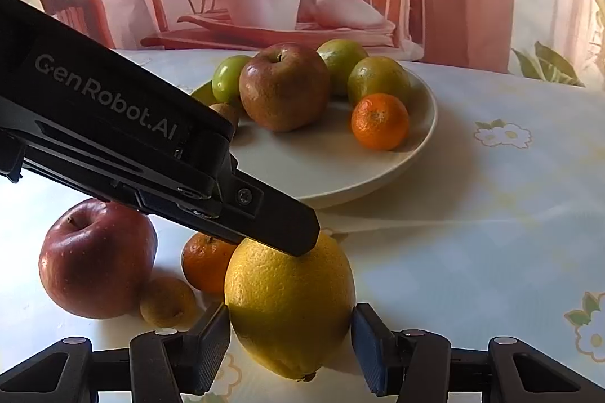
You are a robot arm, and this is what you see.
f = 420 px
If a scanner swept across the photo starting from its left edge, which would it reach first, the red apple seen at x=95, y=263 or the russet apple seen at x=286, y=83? The red apple
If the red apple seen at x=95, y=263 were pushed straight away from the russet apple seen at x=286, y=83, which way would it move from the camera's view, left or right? Left
